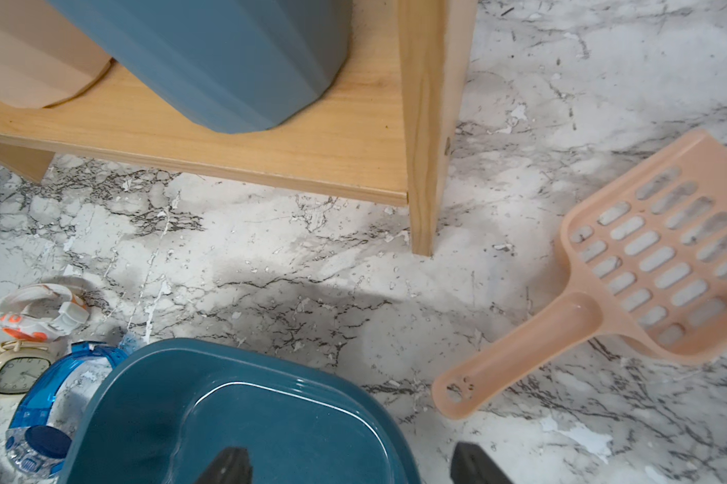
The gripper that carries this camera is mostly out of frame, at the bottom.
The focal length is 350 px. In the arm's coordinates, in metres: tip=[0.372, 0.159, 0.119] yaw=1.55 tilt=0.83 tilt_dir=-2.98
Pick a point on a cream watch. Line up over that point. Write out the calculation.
Cream watch: at (3, 373)
Spot straight below the gripper: (377, 436)
Gap right in the image ≈ -0.249 m
Gap up in the image ≈ 0.031 m
Image right, in the arm's axes = (cos(yaw), sin(yaw)) = (cos(1.55), sin(1.55)) = (0.021, 1.000)
Image up, in the arm's axes = (-sin(yaw), cos(yaw)) = (-1.000, 0.021)
Move = gap right × image right + gap up × image up = -0.249 × (0.021, 1.000) + 0.031 × (-1.000, 0.021) = (-0.036, -0.248) m
New position = tip + move = (0.372, 0.159) + (-0.036, -0.248) = (0.336, -0.089) m
Length of the move = √((-0.036)² + (-0.248)²) = 0.251 m
Already lined up (within 0.02 m)? 0.251 ≥ 0.02, so no
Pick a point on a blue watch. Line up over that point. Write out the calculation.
Blue watch: at (37, 445)
Spot straight below the gripper: (377, 436)
Gap right in the image ≈ -0.208 m
Gap up in the image ≈ -0.009 m
Image right, in the arm's axes = (cos(yaw), sin(yaw)) = (cos(1.55), sin(1.55)) = (0.021, 1.000)
Image up, in the arm's axes = (-sin(yaw), cos(yaw)) = (-1.000, 0.021)
Move = gap right × image right + gap up × image up = -0.208 × (0.021, 1.000) + (-0.009) × (-1.000, 0.021) = (0.005, -0.208) m
New position = tip + move = (0.372, 0.159) + (0.005, -0.208) = (0.377, -0.049) m
Length of the move = √(0.005² + (-0.208)²) = 0.208 m
Already lined up (within 0.02 m)? 0.208 ≥ 0.02, so no
